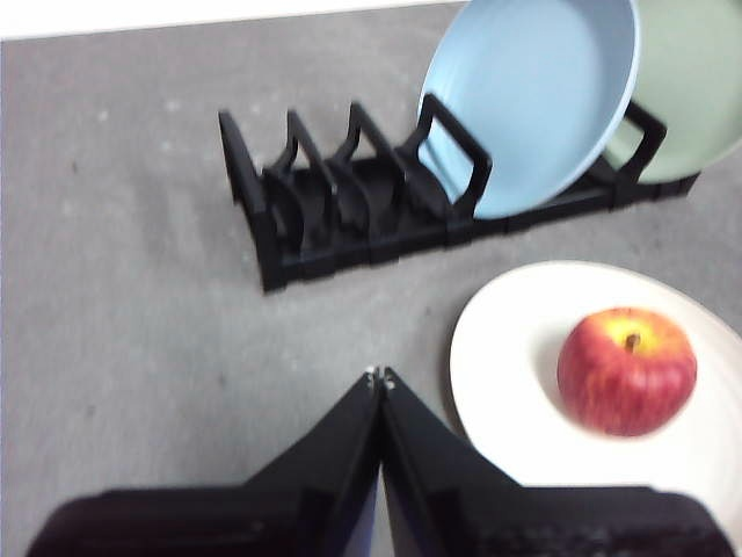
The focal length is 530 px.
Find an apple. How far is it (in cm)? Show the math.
Location: (627, 360)
Endpoints: (627, 308), (627, 435)
Span in pixels = 435 - 308 = 127 px
Real span ≈ 7.1 cm
Depth = focal length · real span / span in pixels = 530 · 7.1 / 127 = 29.6 cm
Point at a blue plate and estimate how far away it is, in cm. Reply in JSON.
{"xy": [537, 74], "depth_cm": 41.1}
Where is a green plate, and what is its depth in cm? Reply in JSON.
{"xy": [689, 86], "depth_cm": 44.8}
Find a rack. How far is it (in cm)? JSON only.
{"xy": [333, 215], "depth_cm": 36.1}
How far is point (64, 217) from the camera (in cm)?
41.3
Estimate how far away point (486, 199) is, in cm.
41.7
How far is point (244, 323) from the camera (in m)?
0.36
